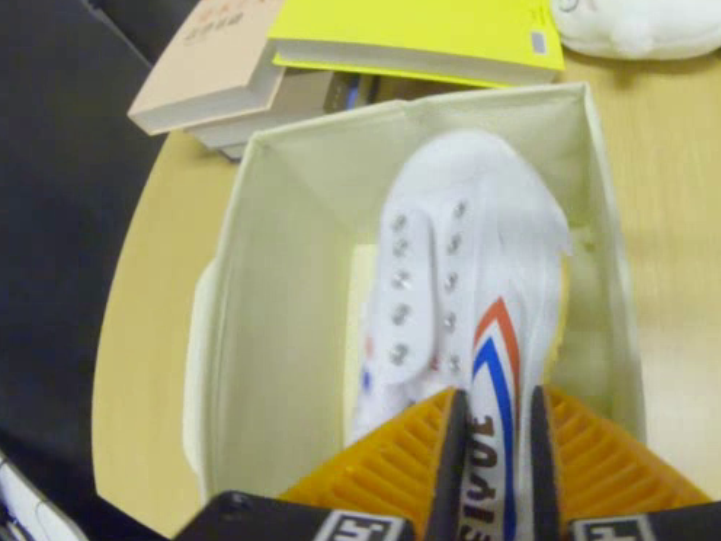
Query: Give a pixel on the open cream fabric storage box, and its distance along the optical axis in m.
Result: (263,287), 0.25 metres
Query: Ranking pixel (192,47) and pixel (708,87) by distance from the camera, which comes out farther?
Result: pixel (192,47)
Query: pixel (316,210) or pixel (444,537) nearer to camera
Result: pixel (444,537)
